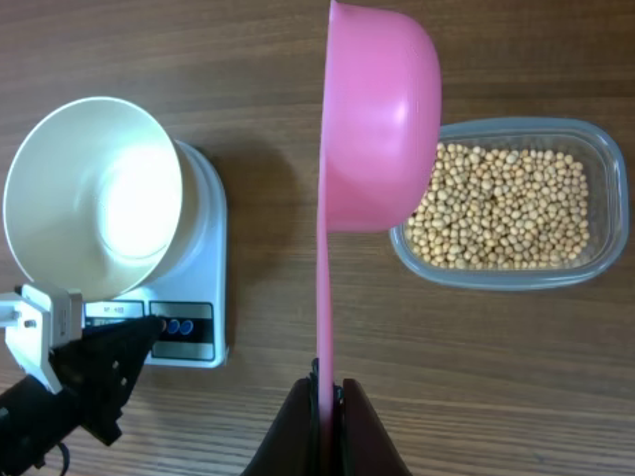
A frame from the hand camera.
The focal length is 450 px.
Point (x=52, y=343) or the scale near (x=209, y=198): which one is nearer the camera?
Point (x=52, y=343)

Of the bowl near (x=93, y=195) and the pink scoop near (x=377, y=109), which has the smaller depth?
The pink scoop

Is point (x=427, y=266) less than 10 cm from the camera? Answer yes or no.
No

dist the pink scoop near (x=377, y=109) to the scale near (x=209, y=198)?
32.7 cm

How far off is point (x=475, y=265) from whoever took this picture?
32.5 cm

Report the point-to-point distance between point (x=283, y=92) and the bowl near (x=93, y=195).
20.7 cm

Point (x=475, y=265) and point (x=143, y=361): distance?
29.6 cm

